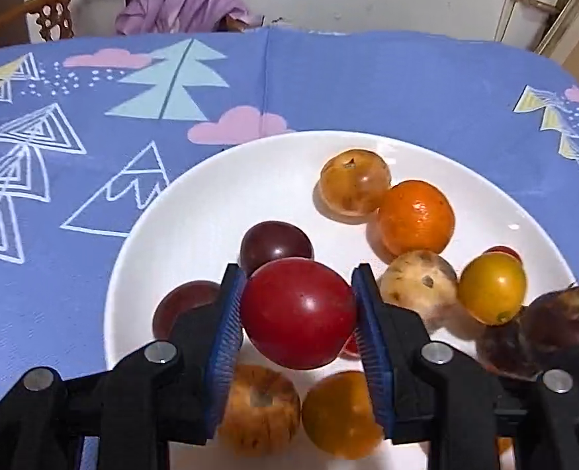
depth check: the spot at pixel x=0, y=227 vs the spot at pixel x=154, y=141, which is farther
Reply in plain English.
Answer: In this photo, of the spot at pixel x=0, y=227 and the spot at pixel x=154, y=141, the more distant one is the spot at pixel x=154, y=141.
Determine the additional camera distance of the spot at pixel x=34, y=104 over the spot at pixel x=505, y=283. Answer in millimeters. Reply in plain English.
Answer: Along the optical axis, the spot at pixel x=34, y=104 lies beyond the spot at pixel x=505, y=283 by 133 millimetres.
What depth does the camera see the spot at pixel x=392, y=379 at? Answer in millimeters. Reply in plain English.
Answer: Measured from the camera, the spot at pixel x=392, y=379 is 76 millimetres away.
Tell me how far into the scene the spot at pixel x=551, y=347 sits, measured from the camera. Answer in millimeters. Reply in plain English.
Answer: The distance from the camera to the spot at pixel x=551, y=347 comes out to 105 millimetres.
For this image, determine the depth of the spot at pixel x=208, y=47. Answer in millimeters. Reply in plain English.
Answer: The spot at pixel x=208, y=47 has a depth from the camera of 392 millimetres.
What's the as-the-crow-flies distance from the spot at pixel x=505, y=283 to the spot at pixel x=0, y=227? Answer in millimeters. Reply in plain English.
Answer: The distance from the spot at pixel x=505, y=283 to the spot at pixel x=0, y=227 is 307 millimetres.
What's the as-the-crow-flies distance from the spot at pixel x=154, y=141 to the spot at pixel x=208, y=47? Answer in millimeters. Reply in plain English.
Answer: The real-world distance between the spot at pixel x=154, y=141 and the spot at pixel x=208, y=47 is approximately 160 millimetres.
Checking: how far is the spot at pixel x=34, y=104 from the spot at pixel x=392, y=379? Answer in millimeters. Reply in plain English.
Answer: The straight-line distance between the spot at pixel x=34, y=104 and the spot at pixel x=392, y=379 is 378 millimetres.
